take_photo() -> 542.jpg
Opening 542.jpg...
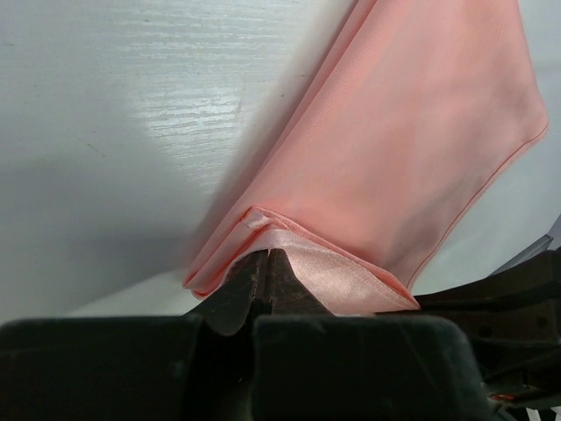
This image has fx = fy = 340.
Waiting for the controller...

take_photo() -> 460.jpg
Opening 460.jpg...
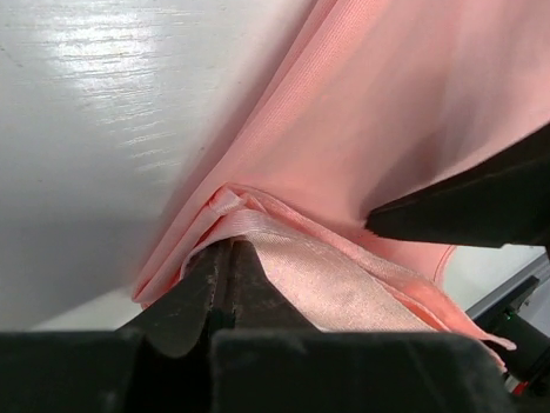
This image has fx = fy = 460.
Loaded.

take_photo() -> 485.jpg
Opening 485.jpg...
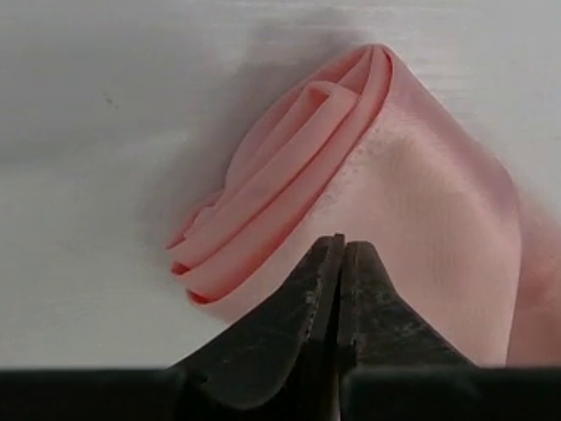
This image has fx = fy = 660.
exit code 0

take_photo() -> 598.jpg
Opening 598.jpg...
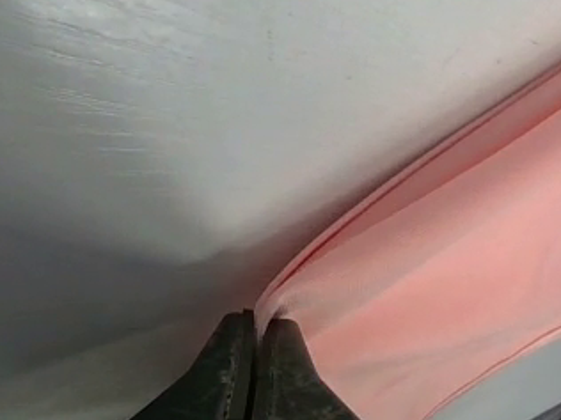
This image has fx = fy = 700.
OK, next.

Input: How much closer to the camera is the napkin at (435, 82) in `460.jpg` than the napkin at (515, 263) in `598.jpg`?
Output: 64 millimetres
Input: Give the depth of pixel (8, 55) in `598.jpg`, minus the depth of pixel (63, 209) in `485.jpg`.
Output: -93 millimetres
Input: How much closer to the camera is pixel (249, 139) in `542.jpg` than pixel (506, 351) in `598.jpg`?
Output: 211 millimetres
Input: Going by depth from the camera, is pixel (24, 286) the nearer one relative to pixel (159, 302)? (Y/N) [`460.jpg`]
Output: N
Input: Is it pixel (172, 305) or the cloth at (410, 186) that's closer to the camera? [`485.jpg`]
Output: the cloth at (410, 186)
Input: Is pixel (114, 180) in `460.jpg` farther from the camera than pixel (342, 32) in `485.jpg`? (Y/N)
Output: N
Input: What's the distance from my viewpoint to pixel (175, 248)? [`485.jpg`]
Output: 183 millimetres
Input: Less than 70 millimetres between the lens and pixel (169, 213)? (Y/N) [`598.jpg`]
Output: N
